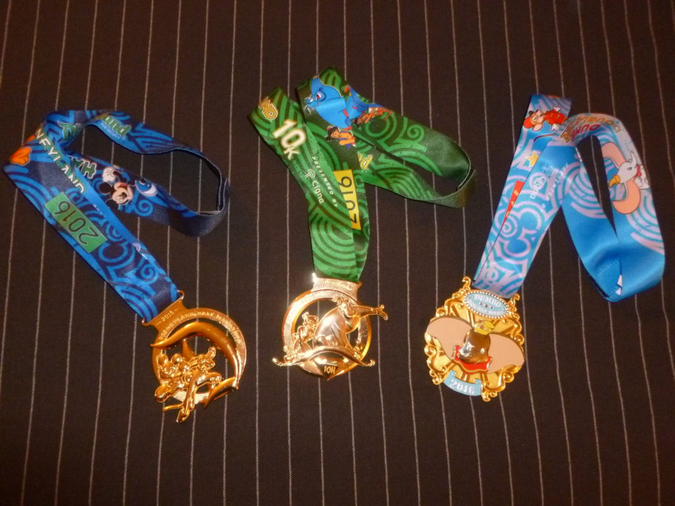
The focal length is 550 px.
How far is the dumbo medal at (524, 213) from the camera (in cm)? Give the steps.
Edges: (616, 117), (486, 401)
Physical span ≈ 28.5 cm
Span in pixels = √((616 - 486)² + (401 - 117)²) = 312 px
Distance from the camera = focal length · physical span / span in pixels = 550 · 28.5 / 312 = 50.2 cm
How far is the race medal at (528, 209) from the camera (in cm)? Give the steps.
Edges: (614, 116), (485, 401)
Physical span ≈ 28.5 cm
Span in pixels = √((614 - 485)² + (401 - 116)²) = 313 px
Distance from the camera = focal length · physical span / span in pixels = 550 · 28.5 / 313 = 50.1 cm
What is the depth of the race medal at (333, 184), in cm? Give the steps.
Edges: (331, 68), (331, 379)
Physical span ≈ 28.0 cm
Span in pixels = 379 - 68 = 311 px
Distance from the camera = focal length · physical span / span in pixels = 550 · 28.0 / 311 = 49.5 cm
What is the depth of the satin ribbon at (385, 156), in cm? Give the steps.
Edges: (276, 89), (359, 280)
Physical span ≈ 19.0 cm
Span in pixels = √((359 - 276)² + (280 - 89)²) = 208 px
Distance from the camera = focal length · physical span / span in pixels = 550 · 19.0 / 208 = 50.2 cm
